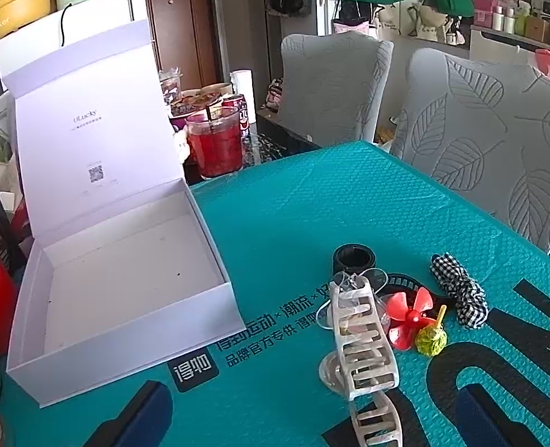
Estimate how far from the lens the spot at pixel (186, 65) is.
3.60 meters or so.
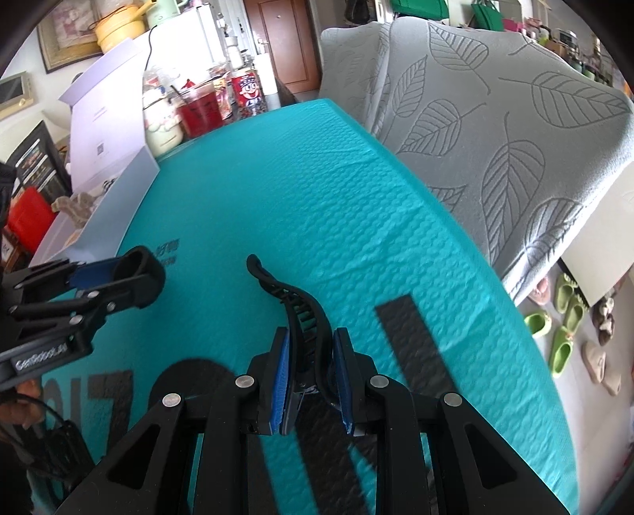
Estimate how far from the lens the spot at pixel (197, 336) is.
0.15 meters or so.
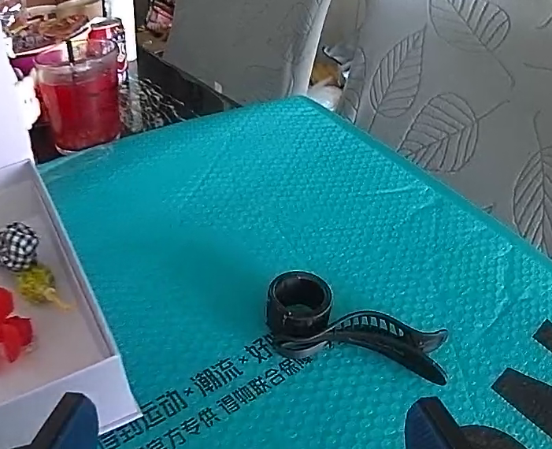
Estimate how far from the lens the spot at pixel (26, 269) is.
0.29 meters or so.
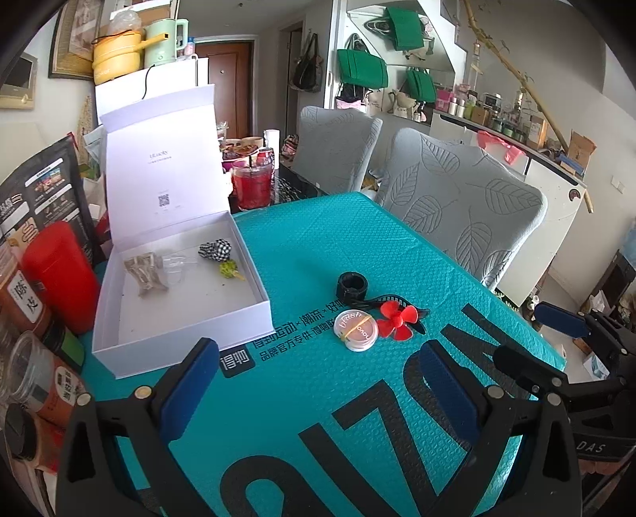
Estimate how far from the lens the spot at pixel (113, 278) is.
0.27 meters or so.
